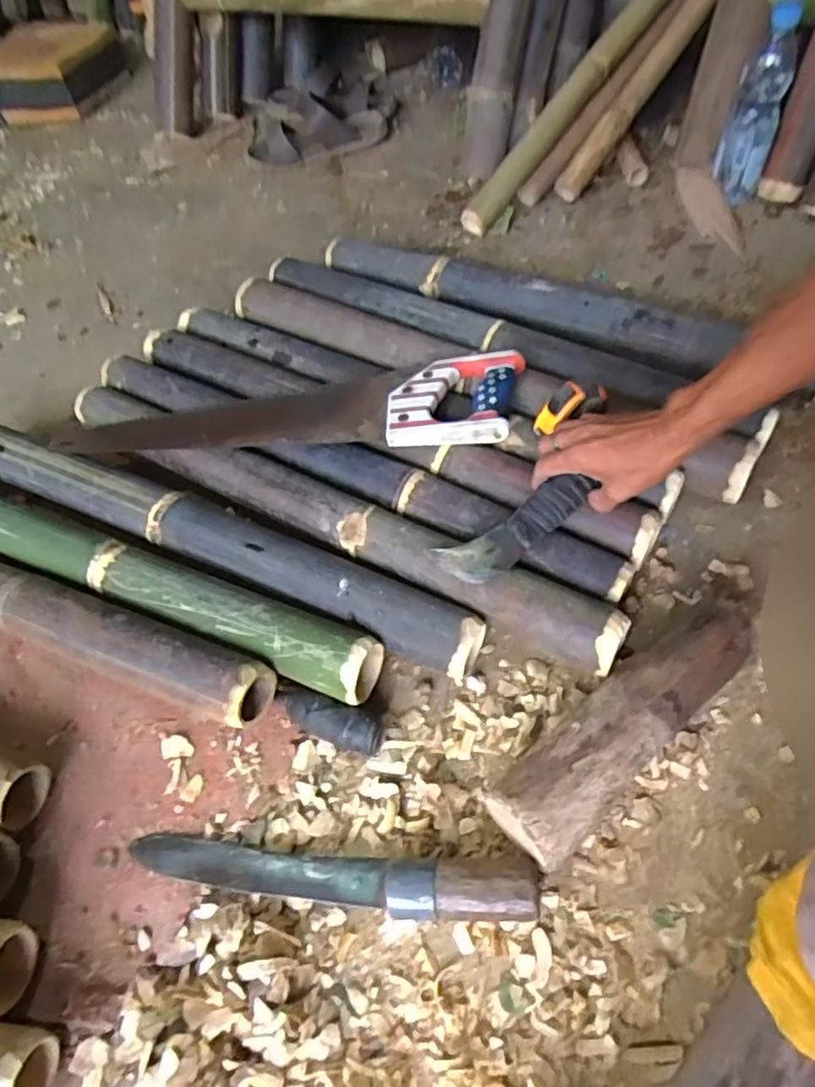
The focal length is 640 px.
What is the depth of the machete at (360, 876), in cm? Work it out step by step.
Opposite edges: (138, 863), (539, 891)
Actual span ≈ 30.3 cm
Span in the image = √((539 - 138)² + (891 - 863)²) = 402 px
Distance = focal length · actual span / span in the image = 640 · 30.3 / 402 = 48.2 cm
